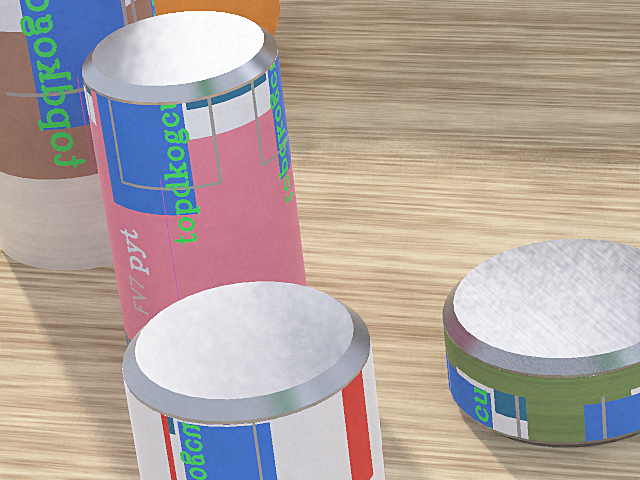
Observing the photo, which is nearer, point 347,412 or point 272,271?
point 347,412

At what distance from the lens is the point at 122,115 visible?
76.5cm

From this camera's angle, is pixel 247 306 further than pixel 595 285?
No

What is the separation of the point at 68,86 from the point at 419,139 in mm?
171

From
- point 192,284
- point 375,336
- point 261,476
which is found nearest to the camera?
point 261,476

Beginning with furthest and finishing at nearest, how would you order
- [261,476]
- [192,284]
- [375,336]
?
[375,336]
[192,284]
[261,476]

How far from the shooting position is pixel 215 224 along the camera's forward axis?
780 millimetres

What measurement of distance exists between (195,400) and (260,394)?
0.055 feet

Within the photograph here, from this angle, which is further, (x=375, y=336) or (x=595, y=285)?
(x=375, y=336)

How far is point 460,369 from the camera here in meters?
0.779

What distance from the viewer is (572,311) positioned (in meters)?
0.778

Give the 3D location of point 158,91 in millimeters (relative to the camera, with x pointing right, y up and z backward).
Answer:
(-52, 48, -758)

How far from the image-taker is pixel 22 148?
34.86 inches

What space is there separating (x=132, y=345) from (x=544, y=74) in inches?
16.97

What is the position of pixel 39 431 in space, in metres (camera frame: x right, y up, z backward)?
(-0.097, -0.066, -0.812)

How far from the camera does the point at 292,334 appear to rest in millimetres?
617

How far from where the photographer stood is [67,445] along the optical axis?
0.802m

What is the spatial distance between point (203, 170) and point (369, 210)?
0.167 meters

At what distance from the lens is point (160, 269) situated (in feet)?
2.594

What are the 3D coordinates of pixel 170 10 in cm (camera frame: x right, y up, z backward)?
(-6.4, 9.9, -101.2)

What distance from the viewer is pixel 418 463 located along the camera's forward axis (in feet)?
2.532

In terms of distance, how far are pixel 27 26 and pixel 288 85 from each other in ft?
0.651

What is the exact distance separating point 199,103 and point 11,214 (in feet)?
0.567
